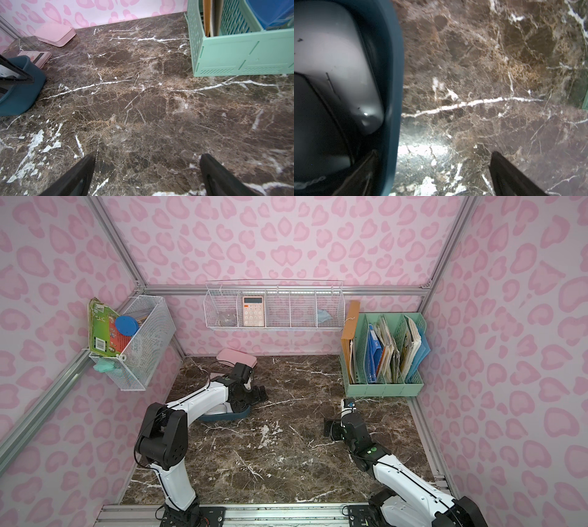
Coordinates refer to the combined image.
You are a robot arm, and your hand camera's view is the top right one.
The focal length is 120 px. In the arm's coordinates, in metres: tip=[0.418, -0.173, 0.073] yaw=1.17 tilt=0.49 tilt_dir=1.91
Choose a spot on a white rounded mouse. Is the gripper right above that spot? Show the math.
White rounded mouse: pixel (324, 55)
Spot straight below the gripper: (416, 127)
Error right in the image ≈ -0.077 m
Error up in the image ≈ 0.076 m
Image right, in the arm's axes = (cos(yaw), sin(yaw)) = (cos(1.17), sin(1.17)) = (0.390, 0.921)
Image up, in the arm's axes = (-sin(yaw), cos(yaw)) = (-0.921, 0.390)
Move = error right × image right + error up × image up = -0.077 × (0.390, 0.921) + 0.076 × (-0.921, 0.390) = (-0.100, -0.041) m
Goal = tip + move = (0.418, -0.173) + (-0.100, -0.041) = (0.318, -0.214) m
Length of the move = √((-0.100)² + (-0.041)²) = 0.108 m
Lined up (within 0.02 m)? 0.108 ≥ 0.02, so no
